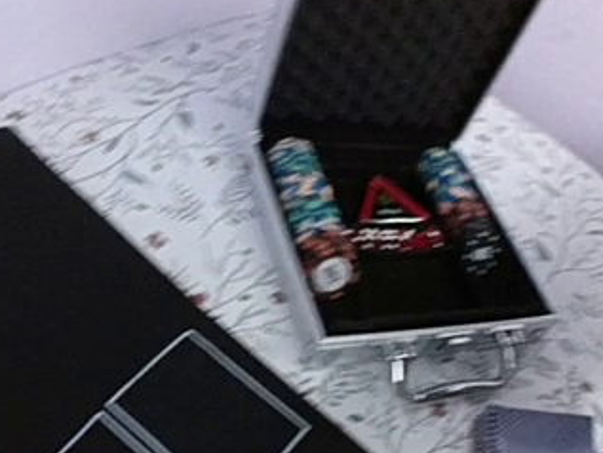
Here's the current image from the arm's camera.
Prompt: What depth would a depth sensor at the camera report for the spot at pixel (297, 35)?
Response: 47.9 centimetres.

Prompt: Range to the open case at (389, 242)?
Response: 50.2 centimetres.

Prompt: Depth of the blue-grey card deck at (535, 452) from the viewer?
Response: 38.1 centimetres.

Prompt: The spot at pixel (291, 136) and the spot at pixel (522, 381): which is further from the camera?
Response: The spot at pixel (291, 136).

